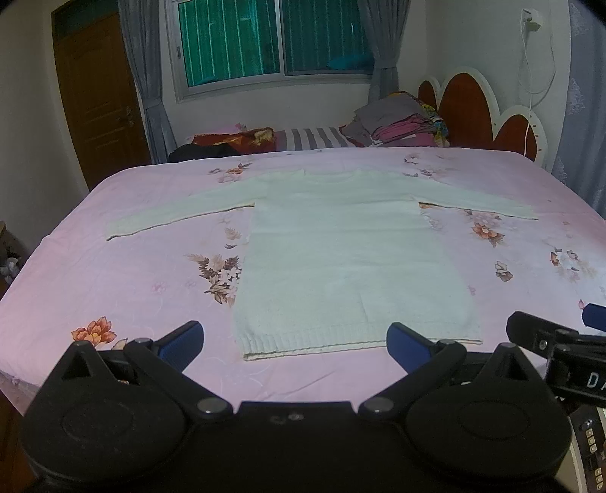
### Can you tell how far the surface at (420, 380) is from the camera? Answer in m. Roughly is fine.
0.07

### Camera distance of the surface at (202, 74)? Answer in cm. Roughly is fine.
185

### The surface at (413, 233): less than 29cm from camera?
Nope

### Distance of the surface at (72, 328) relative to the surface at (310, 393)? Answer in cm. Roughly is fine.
40

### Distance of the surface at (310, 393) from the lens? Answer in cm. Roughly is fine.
30

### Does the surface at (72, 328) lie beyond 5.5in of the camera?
Yep

